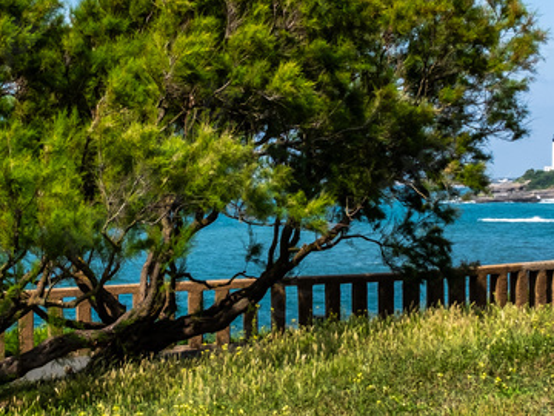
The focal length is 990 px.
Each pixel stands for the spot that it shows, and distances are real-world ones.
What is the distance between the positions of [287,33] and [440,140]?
131 inches

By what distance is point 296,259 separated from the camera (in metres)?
14.7

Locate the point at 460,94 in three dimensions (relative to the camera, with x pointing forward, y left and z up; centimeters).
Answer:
(1549, -289, 178)

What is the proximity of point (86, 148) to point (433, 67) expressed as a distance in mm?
6458

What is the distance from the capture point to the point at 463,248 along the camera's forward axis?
246ft

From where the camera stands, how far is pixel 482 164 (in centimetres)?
1545

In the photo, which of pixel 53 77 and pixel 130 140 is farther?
pixel 53 77

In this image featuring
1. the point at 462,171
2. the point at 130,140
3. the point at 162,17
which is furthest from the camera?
the point at 462,171

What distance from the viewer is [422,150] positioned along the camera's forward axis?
15.0 m

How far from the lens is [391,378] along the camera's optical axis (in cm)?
1008

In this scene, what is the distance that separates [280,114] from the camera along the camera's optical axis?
13.2 metres

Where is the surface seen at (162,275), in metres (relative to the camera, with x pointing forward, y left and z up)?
(12.39, 1.42, -0.82)

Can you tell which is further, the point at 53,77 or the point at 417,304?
the point at 417,304

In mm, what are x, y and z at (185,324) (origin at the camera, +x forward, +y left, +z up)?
(13761, 1255, -1588)

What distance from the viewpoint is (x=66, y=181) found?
32.9ft

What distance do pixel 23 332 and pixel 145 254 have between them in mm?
2602

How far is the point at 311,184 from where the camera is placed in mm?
14250

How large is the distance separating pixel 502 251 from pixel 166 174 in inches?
2331

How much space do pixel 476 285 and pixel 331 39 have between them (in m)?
5.44

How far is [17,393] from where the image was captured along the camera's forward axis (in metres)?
11.1

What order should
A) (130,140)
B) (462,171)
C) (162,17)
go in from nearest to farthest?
(130,140), (162,17), (462,171)

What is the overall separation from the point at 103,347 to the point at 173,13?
4.36 metres

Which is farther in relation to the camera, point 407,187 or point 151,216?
point 407,187
